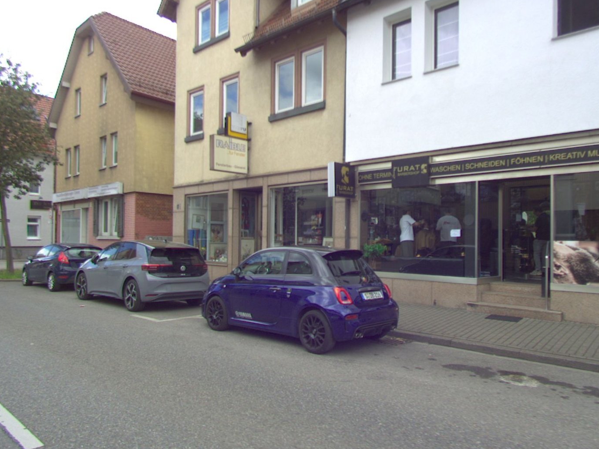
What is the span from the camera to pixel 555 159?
7598 mm

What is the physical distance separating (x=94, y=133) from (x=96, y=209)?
361 centimetres

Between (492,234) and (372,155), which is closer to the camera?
(372,155)

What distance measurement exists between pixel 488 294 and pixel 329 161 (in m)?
5.06

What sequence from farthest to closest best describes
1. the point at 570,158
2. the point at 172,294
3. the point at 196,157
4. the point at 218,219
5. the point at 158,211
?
the point at 158,211, the point at 218,219, the point at 196,157, the point at 172,294, the point at 570,158

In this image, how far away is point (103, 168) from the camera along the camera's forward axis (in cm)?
2061

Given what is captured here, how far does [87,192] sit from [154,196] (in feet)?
14.6

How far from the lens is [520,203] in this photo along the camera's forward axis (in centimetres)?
1266

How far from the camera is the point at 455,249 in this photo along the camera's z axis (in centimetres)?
1126

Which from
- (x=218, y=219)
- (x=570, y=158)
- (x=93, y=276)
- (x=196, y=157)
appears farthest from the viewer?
(x=218, y=219)

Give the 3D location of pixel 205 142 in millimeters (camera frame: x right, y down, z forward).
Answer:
(-3244, -2768, 15252)

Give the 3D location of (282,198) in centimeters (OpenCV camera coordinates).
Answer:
(-54, -82, 1383)

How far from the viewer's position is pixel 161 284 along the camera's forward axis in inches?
370

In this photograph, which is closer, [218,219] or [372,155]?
[372,155]

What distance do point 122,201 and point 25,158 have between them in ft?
14.5

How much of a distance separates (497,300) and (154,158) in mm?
15560

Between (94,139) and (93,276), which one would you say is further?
(94,139)

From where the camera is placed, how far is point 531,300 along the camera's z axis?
26.4 feet

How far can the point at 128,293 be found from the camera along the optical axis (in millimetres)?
9729

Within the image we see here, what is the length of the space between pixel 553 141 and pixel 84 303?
10919 mm

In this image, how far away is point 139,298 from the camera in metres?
9.30

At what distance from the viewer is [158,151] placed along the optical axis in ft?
63.9

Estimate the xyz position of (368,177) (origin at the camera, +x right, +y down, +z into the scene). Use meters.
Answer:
(1.65, -1.08, 10.32)
